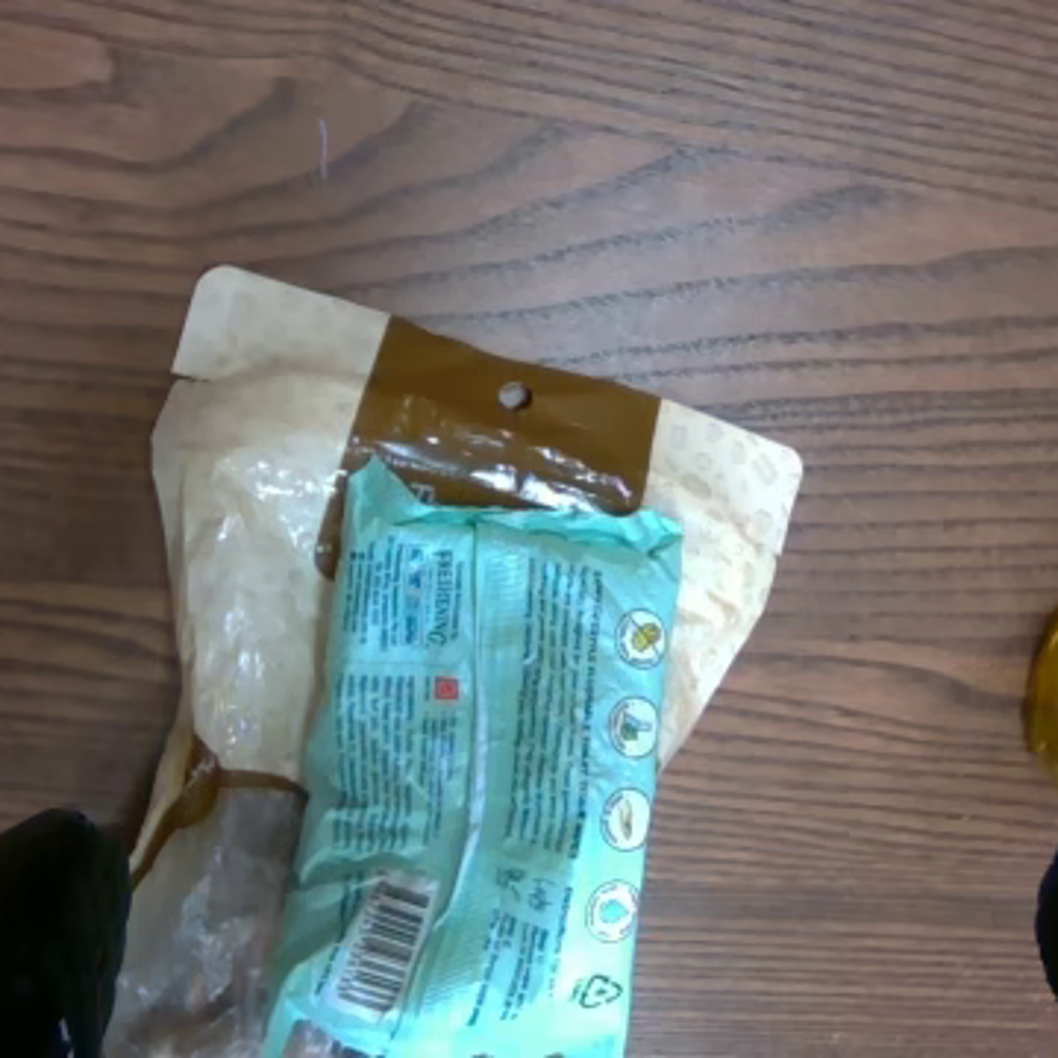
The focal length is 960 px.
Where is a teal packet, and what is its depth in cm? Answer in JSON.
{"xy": [459, 936], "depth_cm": 19.8}
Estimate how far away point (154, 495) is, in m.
0.23
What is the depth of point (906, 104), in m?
0.24
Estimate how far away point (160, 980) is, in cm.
20.0
